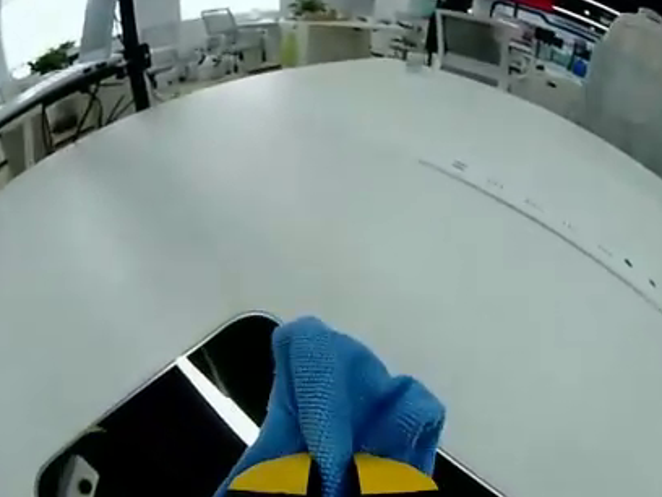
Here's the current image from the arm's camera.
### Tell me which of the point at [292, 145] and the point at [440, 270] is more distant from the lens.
The point at [292, 145]

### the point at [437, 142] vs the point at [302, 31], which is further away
The point at [302, 31]

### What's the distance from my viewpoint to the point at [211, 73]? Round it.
357 cm

